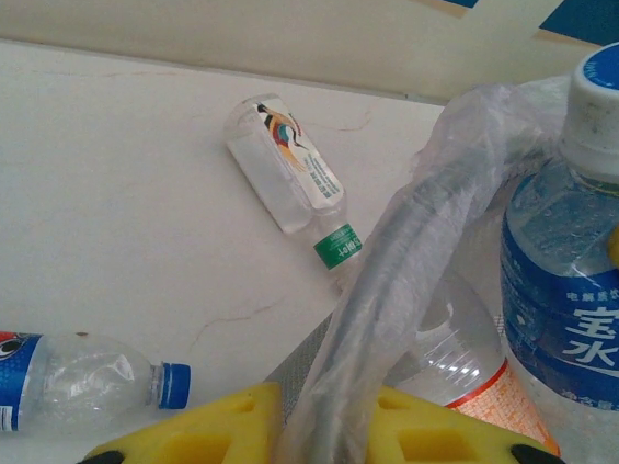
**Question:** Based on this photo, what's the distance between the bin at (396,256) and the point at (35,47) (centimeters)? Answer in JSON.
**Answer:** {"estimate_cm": 46.9}

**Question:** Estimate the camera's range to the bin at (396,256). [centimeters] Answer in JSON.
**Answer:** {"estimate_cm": 9.2}

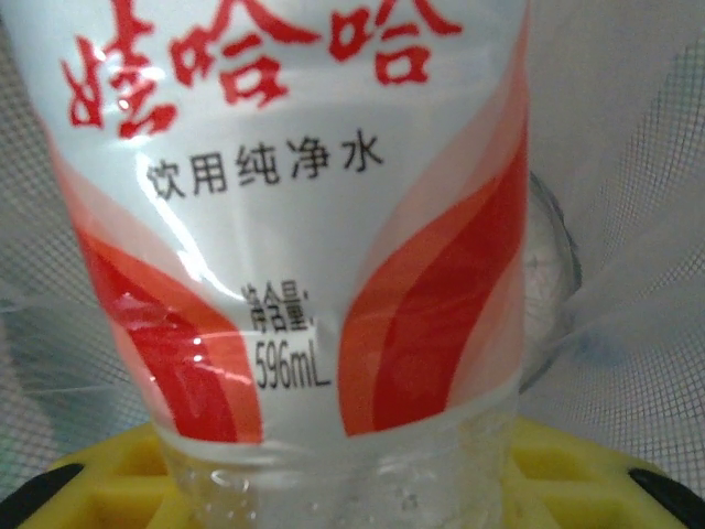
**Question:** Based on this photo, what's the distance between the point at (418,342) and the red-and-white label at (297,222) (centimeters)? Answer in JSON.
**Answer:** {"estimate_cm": 2.4}

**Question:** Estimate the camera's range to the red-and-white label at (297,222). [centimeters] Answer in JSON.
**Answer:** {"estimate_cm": 5.5}

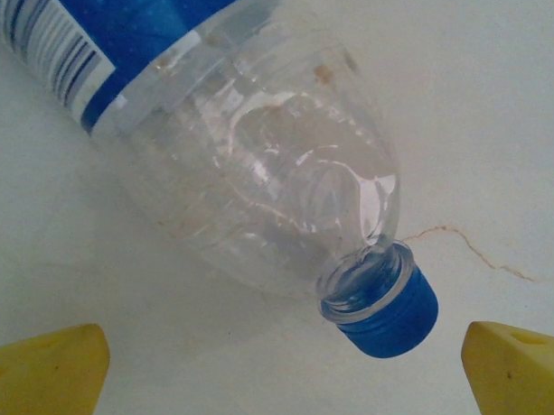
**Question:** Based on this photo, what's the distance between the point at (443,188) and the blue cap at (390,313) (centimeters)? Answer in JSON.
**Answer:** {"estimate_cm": 8.4}

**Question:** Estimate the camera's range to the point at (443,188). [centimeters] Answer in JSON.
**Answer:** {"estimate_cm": 15.6}

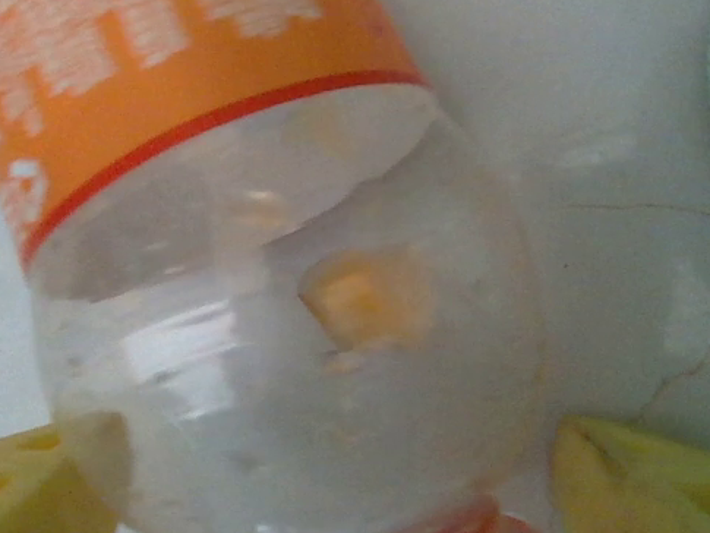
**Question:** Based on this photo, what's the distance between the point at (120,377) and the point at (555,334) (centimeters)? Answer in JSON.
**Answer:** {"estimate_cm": 6.8}

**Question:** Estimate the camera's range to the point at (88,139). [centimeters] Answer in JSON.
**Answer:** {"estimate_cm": 6.0}

